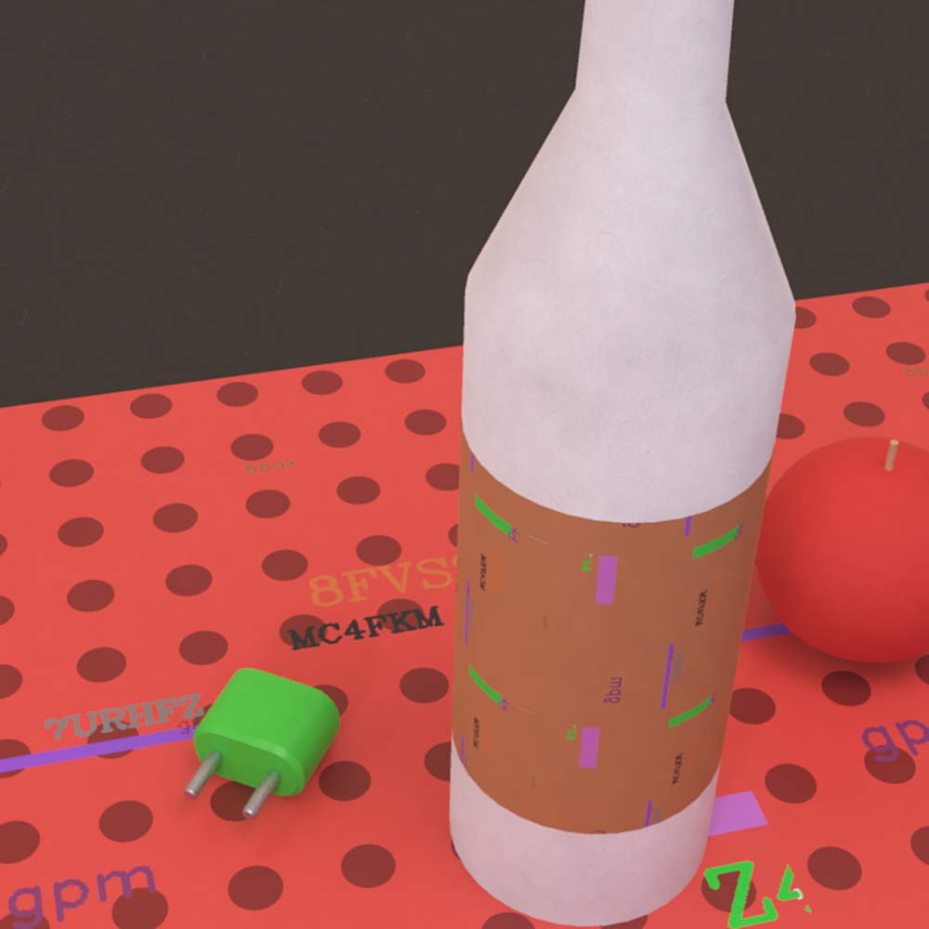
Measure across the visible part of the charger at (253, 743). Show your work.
True size ~ 3.6 cm
Edge pixels: (205, 714), (309, 778)
Size in pixels = sqrt((309 - 205)**2 + (778 - 714)**2) = 122 px
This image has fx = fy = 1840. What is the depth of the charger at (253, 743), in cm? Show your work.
Distance from the camera = focal length * true size / size in pixels = 1840 * 3.6 / 122 = 54.3 cm
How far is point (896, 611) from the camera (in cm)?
55.6
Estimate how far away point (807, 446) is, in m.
0.68
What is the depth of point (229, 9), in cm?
298.0
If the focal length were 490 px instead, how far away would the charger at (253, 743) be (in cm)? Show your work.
Distance from the camera = focal length * true size / size in pixels = 490 * 3.6 / 122 = 14.5 cm
